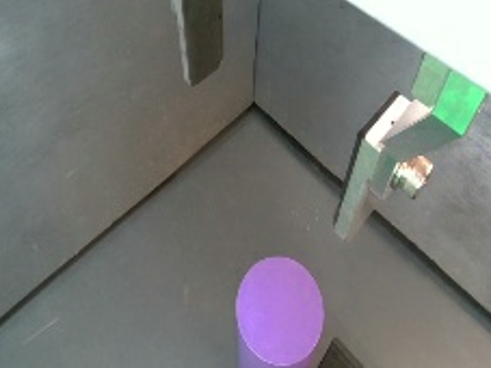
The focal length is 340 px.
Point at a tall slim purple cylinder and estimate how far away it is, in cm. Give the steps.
Pixel: (280, 306)
Edge pixels: (239, 337), (319, 337)
Size in pixels = 319 - 239 = 80 px
Real size: about 4.4 cm
Depth = focal length * real size / size in pixels = 340 * 4.4 / 80 = 18.7 cm
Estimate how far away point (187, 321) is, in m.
0.292
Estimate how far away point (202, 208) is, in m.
0.347
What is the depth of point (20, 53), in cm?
28.0
